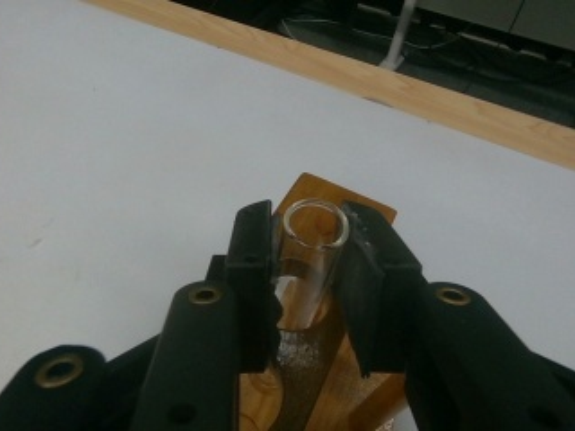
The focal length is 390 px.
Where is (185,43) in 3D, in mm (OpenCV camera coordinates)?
(-95, -161, 360)

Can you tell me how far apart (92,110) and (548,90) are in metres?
1.873

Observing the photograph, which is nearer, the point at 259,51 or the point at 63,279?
the point at 63,279

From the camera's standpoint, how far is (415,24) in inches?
75.01

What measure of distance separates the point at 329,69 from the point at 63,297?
12.52 inches

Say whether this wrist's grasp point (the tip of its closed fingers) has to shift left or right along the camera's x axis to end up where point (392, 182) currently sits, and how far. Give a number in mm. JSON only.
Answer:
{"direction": "right", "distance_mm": 67}

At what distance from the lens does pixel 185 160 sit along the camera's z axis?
0.259 meters

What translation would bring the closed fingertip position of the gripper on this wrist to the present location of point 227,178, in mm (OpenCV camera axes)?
(-42, -30, 139)

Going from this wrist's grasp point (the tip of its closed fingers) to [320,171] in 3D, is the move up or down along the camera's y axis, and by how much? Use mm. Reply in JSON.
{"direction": "up", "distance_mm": 36}

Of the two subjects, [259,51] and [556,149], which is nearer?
[556,149]

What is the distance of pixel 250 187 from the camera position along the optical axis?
0.815 ft

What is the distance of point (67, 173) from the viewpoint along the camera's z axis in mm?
240

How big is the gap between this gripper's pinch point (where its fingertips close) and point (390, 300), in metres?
0.044

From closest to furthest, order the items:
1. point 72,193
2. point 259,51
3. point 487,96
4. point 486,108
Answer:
point 72,193, point 486,108, point 259,51, point 487,96

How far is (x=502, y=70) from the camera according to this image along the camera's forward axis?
1717 millimetres

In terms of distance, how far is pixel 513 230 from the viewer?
249 mm

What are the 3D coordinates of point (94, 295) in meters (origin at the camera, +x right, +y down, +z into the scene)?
(-0.096, 0.040, 0.189)

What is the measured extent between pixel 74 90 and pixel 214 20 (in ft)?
0.680

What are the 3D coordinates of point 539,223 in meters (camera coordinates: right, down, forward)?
(0.160, 0.005, 0.256)

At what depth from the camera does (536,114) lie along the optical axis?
1527 mm

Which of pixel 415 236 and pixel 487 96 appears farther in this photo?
pixel 487 96

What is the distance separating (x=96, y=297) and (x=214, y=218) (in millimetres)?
77

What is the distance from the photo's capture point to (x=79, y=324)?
179mm

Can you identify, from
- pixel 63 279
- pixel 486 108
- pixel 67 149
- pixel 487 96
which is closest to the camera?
pixel 63 279

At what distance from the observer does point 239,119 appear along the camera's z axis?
0.963 ft

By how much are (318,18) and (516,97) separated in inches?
37.09
